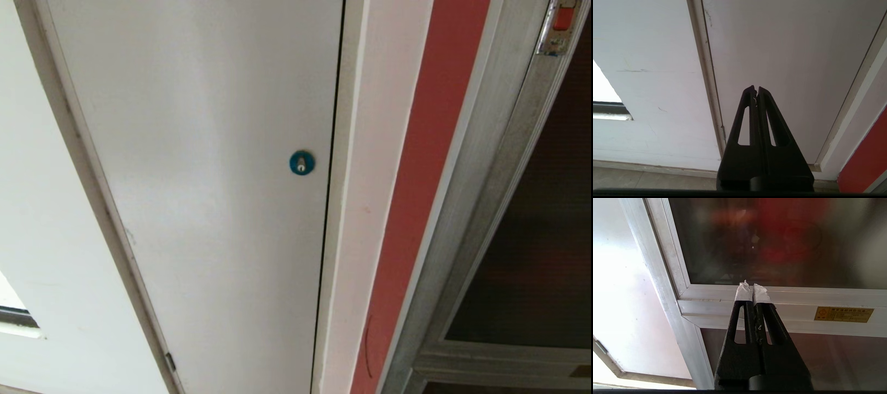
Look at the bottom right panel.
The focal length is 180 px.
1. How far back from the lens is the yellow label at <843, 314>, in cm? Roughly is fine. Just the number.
32
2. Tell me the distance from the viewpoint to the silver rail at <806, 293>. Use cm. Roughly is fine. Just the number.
31
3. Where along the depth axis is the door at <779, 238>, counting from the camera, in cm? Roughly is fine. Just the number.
28
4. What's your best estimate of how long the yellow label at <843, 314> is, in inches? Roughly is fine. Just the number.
4
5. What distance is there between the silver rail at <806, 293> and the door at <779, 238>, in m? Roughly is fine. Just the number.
0.11
